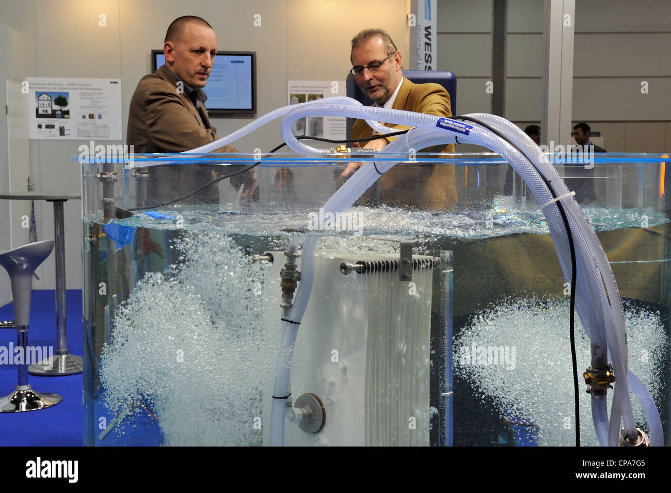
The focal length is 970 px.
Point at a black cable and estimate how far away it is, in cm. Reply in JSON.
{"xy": [574, 269], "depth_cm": 188.3}
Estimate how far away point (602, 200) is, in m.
2.057
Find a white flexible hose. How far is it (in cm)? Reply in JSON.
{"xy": [555, 222], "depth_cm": 190.9}
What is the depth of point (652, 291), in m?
2.073
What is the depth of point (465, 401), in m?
2.049
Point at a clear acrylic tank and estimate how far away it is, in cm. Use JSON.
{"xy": [368, 306], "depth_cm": 201.8}
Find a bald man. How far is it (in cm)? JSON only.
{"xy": [180, 116], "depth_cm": 314.9}
